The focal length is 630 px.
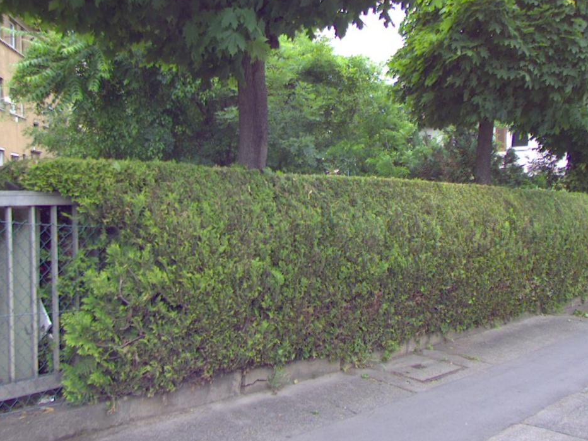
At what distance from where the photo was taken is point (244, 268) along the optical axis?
4.24 m

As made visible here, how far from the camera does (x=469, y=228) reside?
6719 mm

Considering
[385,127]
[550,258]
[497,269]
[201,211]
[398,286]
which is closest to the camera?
[201,211]

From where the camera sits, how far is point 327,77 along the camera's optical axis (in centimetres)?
1282

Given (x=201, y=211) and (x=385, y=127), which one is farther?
(x=385, y=127)

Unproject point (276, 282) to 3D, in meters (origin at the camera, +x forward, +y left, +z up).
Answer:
(4.51, 0.13, -0.43)

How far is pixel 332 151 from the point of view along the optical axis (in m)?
12.4

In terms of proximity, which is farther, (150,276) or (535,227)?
(535,227)

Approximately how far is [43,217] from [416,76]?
518 cm

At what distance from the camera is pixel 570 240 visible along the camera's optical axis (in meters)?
9.01

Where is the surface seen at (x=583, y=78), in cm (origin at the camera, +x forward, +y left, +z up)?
(759, -325, 156)

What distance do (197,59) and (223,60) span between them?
1.41 ft

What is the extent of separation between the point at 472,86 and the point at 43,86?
8504mm

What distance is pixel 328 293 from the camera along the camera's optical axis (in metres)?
4.98

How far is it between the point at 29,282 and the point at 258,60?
93.1 inches

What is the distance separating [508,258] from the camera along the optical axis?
745 cm

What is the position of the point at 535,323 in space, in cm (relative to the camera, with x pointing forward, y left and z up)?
(796, -285, -119)

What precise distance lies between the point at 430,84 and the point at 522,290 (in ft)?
8.57

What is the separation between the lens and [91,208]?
346cm

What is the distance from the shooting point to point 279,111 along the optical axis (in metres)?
12.4

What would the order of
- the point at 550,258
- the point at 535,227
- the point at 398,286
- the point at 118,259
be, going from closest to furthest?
the point at 118,259 < the point at 398,286 < the point at 535,227 < the point at 550,258

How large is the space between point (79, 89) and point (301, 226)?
8.16m

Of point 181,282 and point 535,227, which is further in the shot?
point 535,227
